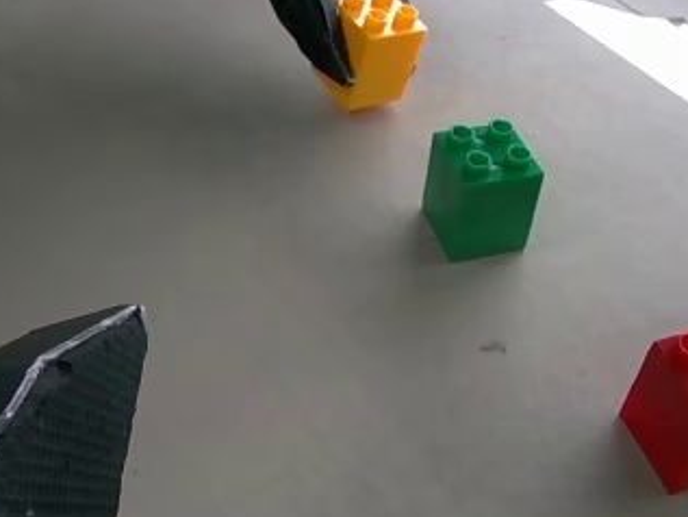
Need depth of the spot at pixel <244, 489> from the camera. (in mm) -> About 242 millimeters
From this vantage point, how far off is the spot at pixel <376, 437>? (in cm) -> About 25.6 centimeters
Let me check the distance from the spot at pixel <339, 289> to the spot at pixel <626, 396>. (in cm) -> About 10.0 centimeters
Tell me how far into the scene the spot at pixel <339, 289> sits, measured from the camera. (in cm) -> About 29.7 centimeters
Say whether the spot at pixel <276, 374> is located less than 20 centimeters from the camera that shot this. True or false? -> False
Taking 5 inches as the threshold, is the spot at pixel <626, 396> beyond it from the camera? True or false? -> True
